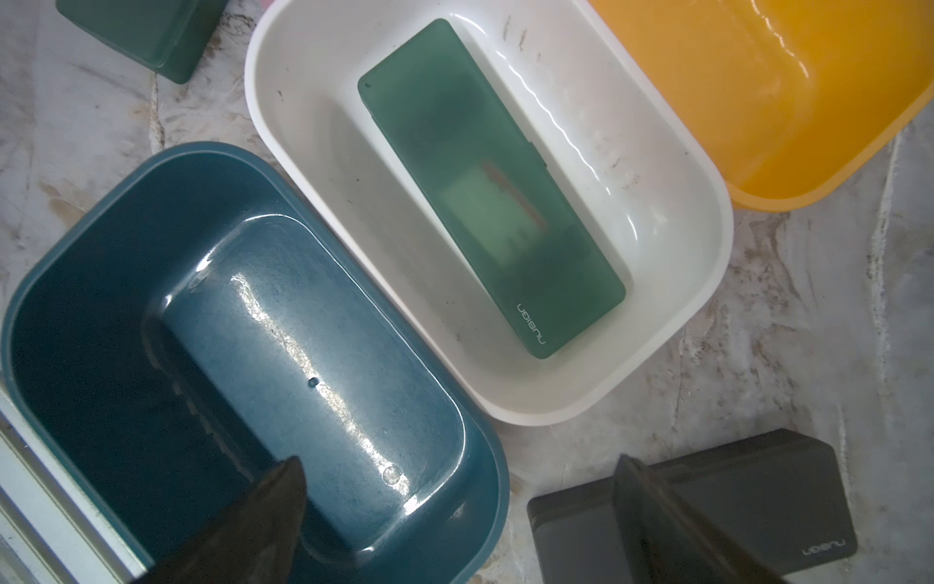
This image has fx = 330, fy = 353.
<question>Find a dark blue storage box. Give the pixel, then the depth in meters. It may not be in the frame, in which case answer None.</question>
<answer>x=76, y=303, 0.175 metres</answer>
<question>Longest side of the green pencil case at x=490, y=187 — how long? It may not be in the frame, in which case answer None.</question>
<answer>0.194 metres</answer>
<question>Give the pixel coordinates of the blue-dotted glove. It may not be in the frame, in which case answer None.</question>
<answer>None</answer>
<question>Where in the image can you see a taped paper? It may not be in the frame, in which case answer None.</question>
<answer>None</answer>
